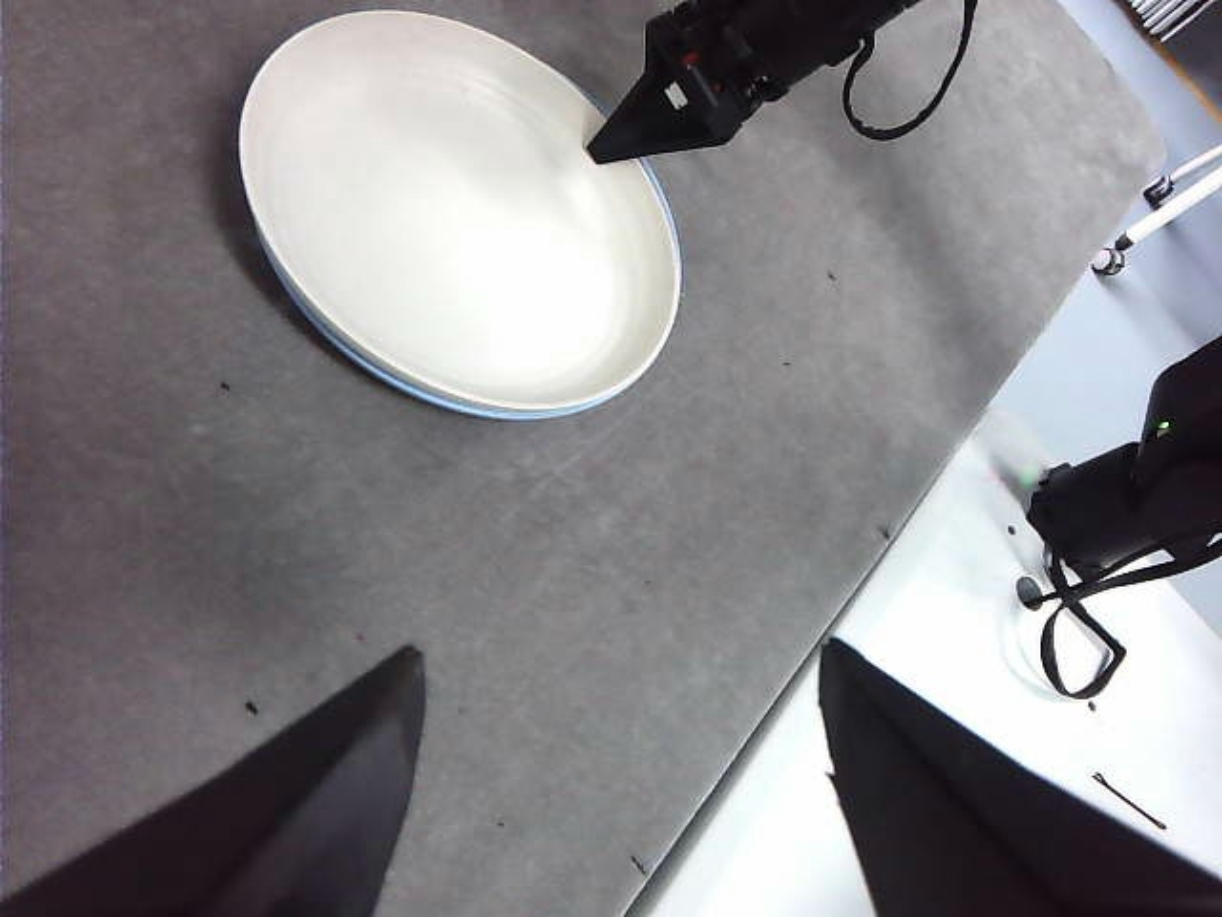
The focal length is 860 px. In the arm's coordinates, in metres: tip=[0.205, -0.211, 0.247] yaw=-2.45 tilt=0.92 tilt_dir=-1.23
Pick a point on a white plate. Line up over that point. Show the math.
White plate: pixel (493, 272)
Where the gripper would land: (374, 820)
Offset right in the picture ≈ 0.023 m
Offset up in the picture ≈ 0.241 m
Picture right, in the arm's axes = (cos(yaw), sin(yaw)) = (cos(-2.45), sin(-2.45)) = (-0.770, -0.638)
Picture up, in the arm's axes = (-sin(yaw), cos(yaw)) = (0.638, -0.770)
Move = offset right × picture right + offset up × picture up = 0.023 × (-0.770, -0.638) + 0.241 × (0.638, -0.770) = (0.136, -0.200) m
New position = tip + move = (0.205, -0.211) + (0.136, -0.200) = (0.341, -0.411) m
Length of the move = √(0.136² + (-0.200)²) = 0.242 m
Lined up already (within 0.02 m)? 0.242 ≥ 0.02, so no
